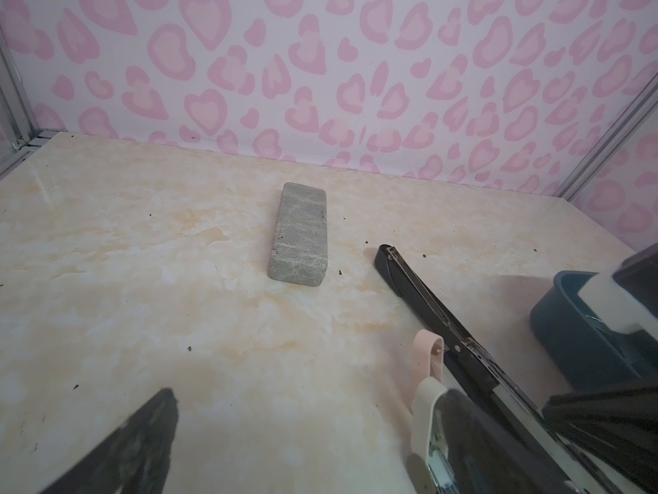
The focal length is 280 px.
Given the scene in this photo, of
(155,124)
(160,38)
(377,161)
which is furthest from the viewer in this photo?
(377,161)

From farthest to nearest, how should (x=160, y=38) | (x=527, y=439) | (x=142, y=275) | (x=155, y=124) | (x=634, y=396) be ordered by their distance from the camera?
(x=155, y=124) > (x=160, y=38) > (x=142, y=275) > (x=527, y=439) > (x=634, y=396)

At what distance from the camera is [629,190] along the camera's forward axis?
693 mm

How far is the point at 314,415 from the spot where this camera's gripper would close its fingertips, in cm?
15.9

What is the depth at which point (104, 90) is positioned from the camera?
42.8 centimetres

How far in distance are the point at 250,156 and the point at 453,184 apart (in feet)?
1.501

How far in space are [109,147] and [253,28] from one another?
0.965ft

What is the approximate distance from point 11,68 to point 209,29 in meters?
0.302

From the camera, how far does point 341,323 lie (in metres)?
0.303

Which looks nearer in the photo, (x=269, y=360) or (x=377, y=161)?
(x=269, y=360)

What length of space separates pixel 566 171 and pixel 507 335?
0.624 m

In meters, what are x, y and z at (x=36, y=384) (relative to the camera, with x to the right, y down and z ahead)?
(-0.219, 0.096, 0.188)

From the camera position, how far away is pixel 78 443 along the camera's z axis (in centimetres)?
17.4

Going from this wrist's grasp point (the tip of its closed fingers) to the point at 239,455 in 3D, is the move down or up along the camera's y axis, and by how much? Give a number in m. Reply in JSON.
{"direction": "down", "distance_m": 0.092}

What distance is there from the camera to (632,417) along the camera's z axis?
19.6 cm

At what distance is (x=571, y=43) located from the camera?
1.841ft

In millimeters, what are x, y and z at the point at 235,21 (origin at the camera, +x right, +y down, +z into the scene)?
(-146, -328, 418)

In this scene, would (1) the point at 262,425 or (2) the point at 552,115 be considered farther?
(2) the point at 552,115

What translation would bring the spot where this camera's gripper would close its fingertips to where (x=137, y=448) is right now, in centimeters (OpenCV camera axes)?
(-4.2, -0.1, -2.4)

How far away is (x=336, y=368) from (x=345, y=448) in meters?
0.061

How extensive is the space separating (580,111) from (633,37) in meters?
0.126

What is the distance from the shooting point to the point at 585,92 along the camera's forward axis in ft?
2.073

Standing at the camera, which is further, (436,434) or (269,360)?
(269,360)

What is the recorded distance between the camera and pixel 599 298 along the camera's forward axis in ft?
0.605

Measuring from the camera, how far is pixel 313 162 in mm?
592

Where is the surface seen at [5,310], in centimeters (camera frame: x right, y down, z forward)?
(-28.0, 5.1, 21.6)

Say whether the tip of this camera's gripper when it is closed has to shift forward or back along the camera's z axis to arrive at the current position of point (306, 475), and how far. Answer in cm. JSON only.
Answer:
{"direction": "forward", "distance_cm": 10.7}
